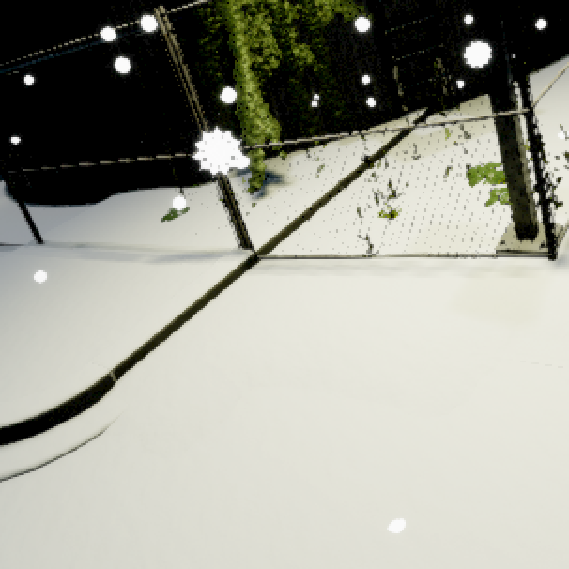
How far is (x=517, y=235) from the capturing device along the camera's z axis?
5.78 m

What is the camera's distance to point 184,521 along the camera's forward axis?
175 inches

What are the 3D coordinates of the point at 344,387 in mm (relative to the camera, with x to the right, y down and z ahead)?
(503, 792, 5029)

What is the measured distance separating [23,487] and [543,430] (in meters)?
4.12

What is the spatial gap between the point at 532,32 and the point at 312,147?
4916 mm

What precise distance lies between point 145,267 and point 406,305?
3863 millimetres

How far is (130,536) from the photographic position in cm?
450

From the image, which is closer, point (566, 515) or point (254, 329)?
point (566, 515)

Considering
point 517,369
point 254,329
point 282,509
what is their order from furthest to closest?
point 254,329 → point 517,369 → point 282,509

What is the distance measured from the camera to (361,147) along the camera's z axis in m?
9.73

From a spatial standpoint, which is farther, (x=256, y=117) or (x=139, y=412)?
(x=256, y=117)

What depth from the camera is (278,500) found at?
14.2 ft

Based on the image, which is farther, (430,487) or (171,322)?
(171,322)

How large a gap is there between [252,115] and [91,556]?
637 centimetres

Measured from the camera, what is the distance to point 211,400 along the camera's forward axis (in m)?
5.42

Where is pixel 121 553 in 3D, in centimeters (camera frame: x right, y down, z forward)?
(-107, 173, 441)

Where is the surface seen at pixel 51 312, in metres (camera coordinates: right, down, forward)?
(-2.83, 0.27, 7.70)

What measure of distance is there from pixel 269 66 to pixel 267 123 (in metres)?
1.62

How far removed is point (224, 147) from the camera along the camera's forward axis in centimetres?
241

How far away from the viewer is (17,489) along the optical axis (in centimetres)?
539

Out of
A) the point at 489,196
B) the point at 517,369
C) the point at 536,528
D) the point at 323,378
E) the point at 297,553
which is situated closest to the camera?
the point at 536,528

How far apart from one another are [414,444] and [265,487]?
3.52ft

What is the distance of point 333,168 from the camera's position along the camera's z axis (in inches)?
365
